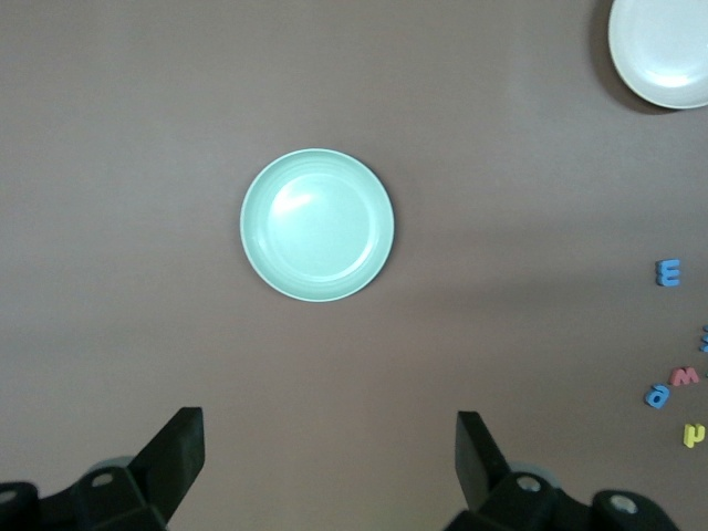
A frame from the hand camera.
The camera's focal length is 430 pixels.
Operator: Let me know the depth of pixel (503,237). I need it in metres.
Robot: 0.587
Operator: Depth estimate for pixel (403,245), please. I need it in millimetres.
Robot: 590
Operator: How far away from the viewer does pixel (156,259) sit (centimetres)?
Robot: 59.5
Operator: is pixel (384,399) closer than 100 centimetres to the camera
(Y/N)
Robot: Y
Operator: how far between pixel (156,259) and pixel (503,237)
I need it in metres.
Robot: 0.482
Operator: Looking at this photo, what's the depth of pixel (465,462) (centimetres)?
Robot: 13.9
